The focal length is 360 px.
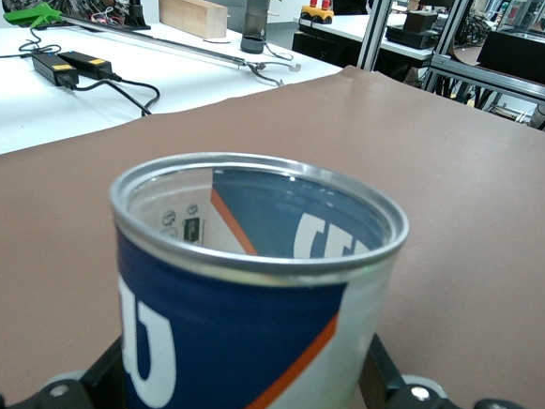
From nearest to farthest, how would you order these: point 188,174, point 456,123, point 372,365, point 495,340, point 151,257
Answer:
point 151,257 < point 372,365 < point 188,174 < point 495,340 < point 456,123

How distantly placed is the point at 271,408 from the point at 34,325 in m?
0.26

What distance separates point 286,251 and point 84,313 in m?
0.22

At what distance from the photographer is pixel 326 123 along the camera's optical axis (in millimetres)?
713

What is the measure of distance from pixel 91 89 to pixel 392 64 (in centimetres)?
142.5

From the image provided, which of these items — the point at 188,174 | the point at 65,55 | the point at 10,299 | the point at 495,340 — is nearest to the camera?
the point at 188,174

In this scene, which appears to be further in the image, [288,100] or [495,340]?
[288,100]

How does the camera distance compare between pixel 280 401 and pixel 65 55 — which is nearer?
pixel 280 401

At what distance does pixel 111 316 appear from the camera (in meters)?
0.30

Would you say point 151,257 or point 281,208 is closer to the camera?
point 151,257

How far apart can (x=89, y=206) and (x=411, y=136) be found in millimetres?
587

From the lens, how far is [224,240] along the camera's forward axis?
15.9 centimetres

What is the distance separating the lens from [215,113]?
2.208ft

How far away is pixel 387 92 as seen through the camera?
3.069ft

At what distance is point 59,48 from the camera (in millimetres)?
874

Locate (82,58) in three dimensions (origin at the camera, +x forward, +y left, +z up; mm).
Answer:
(763, 396, 303)

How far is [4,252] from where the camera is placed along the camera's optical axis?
33.9cm

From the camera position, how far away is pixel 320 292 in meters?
0.10

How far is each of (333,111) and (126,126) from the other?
414mm

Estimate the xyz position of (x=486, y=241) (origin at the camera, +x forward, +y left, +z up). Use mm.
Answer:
(462, -276, -48)

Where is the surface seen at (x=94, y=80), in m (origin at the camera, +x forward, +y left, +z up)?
(0.746, 0.363, 0.253)

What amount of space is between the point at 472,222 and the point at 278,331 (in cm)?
48.3

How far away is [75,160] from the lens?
482 mm
